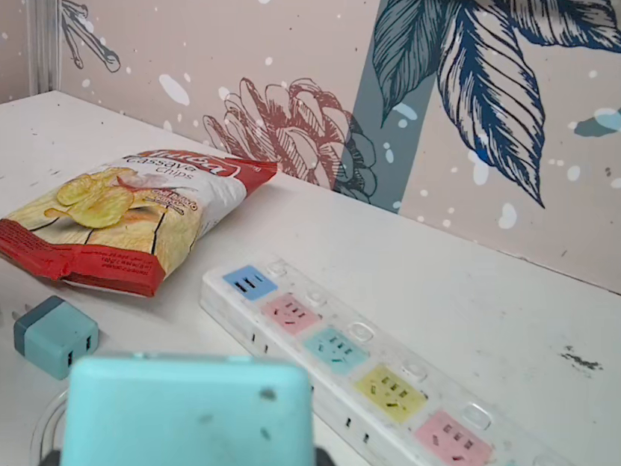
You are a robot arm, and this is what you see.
How far is the spot at pixel (83, 443) from me, looking through this camera (cm)? Tell me briefly.
Roughly 7.5 cm from the viewpoint.
Any idea how far the spot at pixel (246, 31) is from the spot at pixel (83, 443) (cm)? Tell me briefly.
67.9 cm
How far off is the spot at pixel (7, 10) from whoever took this picture (cm)? Tell me briefly.
Around 71.4 cm.
What's the distance from my viewpoint to the spot at pixel (16, 311) (cm)? Tell me briefly.
Close to 35.6 cm.
